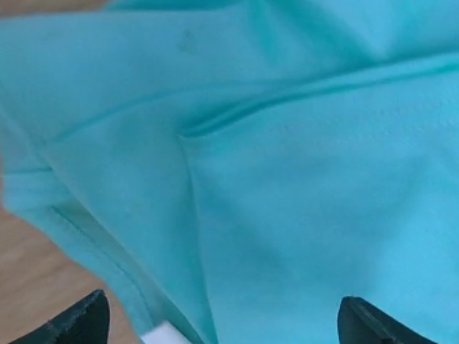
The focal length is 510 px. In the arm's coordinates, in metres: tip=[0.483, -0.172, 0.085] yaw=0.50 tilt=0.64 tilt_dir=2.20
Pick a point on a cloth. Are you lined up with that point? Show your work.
Cloth: pixel (305, 119)
Going straight down, the gripper lands at: (241, 255)
Offset right in the image ≈ 0.023 m
Offset up in the image ≈ 0.052 m
Image right, in the arm's axes = (cos(yaw), sin(yaw)) = (cos(0.50), sin(0.50)) = (0.878, 0.479)
Image up, in the arm's axes = (-sin(yaw), cos(yaw)) = (-0.479, 0.878)
Move = offset right * image right + offset up * image up = 0.023 * (0.878, 0.479) + 0.052 * (-0.479, 0.878) = (-0.005, 0.057) m
Target = tip + move = (0.483, -0.172) + (-0.005, 0.057) = (0.478, -0.115) m
Distance to move = sqrt((-0.005)^2 + 0.057^2) = 0.057 m
Lined up (within 0.02 m)? 0.057 >= 0.02, so no
